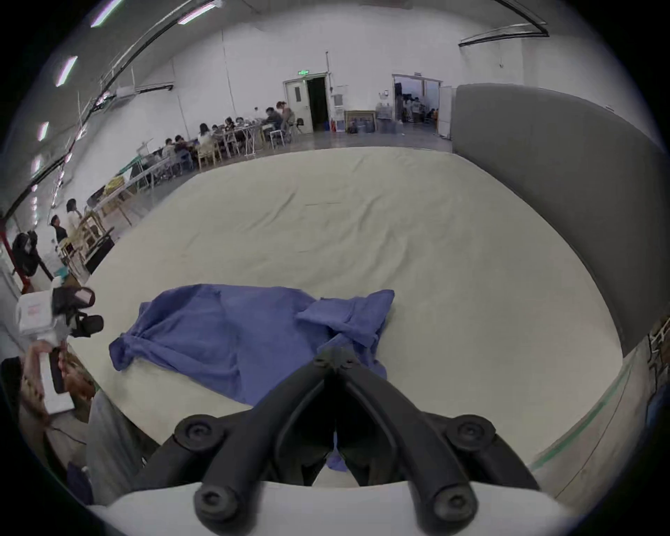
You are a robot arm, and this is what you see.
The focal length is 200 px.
real distance the spot at pixel 432,117 to the spot at pixel 449,324 (millimetres)	8765
direct distance the spot at pixel 322,293–the spot at pixel 456,358 (millimetres)	217
closer: the spot at pixel 449,324 or the spot at pixel 432,117	spot at pixel 449,324
3D dist the spot at pixel 371,142 to the spot at pixel 239,393 (millimetres)	5221
the spot at pixel 322,293 depth (millimetres)	308
